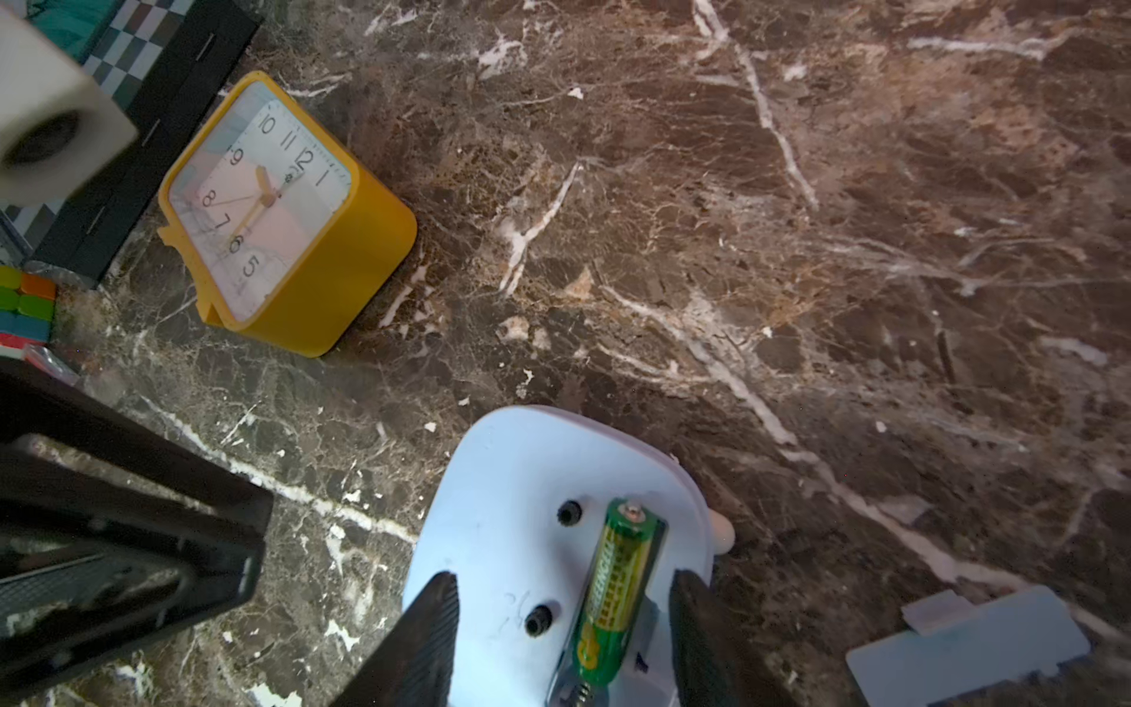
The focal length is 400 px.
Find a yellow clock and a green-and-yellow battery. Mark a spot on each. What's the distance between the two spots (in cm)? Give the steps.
Yellow clock: at (288, 229), depth ≈ 21.0 cm
Green-and-yellow battery: at (634, 526), depth ≈ 10.7 cm
Gap across the image ≈ 19.7 cm
Depth gap = 21.0 - 10.7 = 10.3 cm
Total distance = √(gap across the image² + depth gap²) = √(19.7² + 10.3²) = 22.2 cm
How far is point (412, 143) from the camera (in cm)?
23.8
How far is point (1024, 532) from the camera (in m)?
0.117
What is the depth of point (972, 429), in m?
0.126
